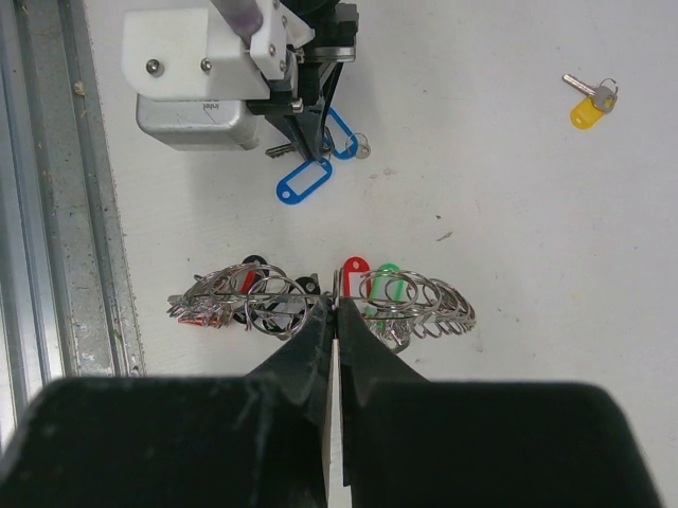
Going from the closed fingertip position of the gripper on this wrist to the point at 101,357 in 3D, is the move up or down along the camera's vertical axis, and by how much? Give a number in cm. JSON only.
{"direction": "down", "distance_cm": 4.9}

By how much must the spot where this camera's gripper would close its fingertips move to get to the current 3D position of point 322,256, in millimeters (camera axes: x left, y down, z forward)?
(12, -18, 156)

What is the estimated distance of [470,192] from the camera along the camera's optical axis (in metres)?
0.335

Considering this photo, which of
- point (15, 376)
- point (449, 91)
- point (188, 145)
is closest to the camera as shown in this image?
point (188, 145)

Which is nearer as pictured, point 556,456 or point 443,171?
point 556,456

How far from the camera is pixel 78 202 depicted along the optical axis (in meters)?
0.290

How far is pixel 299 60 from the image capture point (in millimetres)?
186

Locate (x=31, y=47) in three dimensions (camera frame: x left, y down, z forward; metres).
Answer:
(0.232, -0.157, 0.306)

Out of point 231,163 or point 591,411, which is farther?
point 231,163

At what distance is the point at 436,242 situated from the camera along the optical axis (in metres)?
0.322

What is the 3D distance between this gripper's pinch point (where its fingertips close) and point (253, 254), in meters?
0.161

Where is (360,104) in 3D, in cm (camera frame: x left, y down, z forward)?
(-1.6, -12.4, 33.5)

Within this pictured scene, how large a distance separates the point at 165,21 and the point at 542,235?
30.7 centimetres

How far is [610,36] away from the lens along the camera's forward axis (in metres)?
0.390

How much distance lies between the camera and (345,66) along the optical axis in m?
0.340

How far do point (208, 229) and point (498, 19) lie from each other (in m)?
0.320

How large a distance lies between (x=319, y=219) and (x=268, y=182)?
0.155 feet

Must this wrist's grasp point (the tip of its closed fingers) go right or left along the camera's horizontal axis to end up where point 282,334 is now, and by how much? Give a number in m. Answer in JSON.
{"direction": "left", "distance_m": 0.039}

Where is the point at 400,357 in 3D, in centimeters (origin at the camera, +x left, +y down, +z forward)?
(-4.4, 7.3, 30.1)

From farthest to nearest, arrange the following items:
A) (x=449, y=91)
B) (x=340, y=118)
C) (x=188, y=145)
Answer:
(x=449, y=91) → (x=340, y=118) → (x=188, y=145)

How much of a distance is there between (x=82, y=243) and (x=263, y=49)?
8.89 inches

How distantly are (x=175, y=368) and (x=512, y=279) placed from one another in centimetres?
25.9

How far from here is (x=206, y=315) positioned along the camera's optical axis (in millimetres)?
280

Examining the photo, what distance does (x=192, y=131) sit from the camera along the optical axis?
6.06 inches

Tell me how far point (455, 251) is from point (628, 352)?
0.542 ft

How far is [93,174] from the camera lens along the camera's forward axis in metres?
0.295
